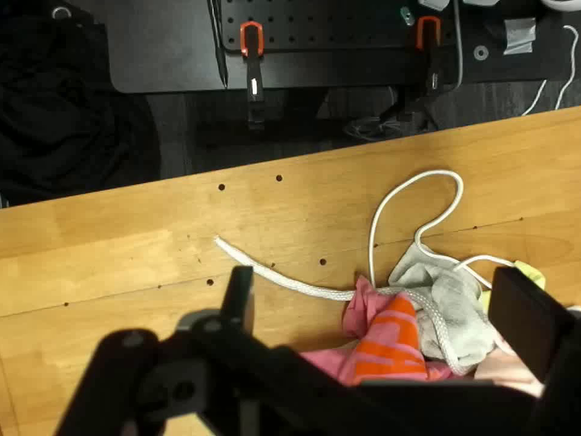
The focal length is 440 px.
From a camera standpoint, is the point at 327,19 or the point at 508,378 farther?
the point at 327,19

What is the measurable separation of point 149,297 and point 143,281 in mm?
24

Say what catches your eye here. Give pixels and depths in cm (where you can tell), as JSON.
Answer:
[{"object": "white rope", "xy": [279, 279]}, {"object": "grey-white cloth", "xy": [449, 293], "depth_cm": 55.4}]

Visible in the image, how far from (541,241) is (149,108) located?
1237 millimetres

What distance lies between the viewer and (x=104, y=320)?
610mm

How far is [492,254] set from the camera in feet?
2.071

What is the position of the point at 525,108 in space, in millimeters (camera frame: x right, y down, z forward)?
(781, -365, 1479)

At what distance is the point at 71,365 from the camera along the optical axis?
1.999 feet

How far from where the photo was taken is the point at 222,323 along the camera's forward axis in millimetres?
116

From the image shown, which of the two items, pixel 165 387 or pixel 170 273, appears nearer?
pixel 165 387

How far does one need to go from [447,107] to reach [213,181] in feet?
3.620

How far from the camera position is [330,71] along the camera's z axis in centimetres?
60.9

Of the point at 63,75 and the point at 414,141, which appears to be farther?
the point at 63,75

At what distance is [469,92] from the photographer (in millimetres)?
1471

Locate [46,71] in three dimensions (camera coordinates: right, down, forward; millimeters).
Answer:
(-772, -462, 1407)

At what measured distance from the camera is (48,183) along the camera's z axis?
1.366m

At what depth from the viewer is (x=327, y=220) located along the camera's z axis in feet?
2.039

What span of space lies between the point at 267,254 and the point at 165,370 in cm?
51.0
